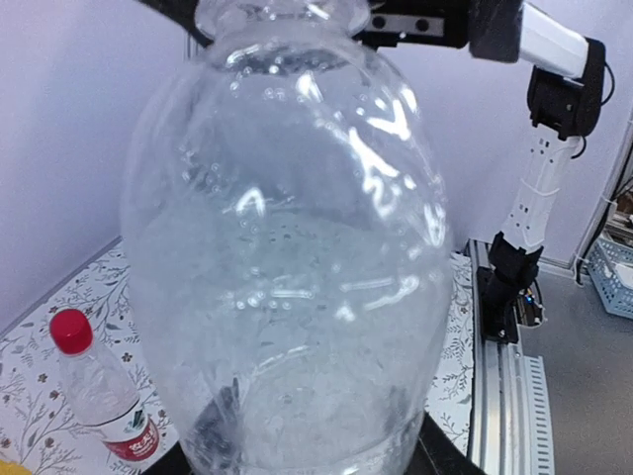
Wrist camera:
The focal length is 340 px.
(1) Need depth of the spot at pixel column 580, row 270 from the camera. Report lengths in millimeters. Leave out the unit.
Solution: 643
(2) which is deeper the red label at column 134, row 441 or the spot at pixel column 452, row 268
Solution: spot at pixel column 452, row 268
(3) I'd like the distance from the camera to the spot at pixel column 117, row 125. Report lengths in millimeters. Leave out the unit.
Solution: 590
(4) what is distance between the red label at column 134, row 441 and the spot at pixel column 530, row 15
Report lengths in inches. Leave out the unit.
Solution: 21.3
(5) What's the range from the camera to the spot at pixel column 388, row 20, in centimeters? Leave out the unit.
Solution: 13.3
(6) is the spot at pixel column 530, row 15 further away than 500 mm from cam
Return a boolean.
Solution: False
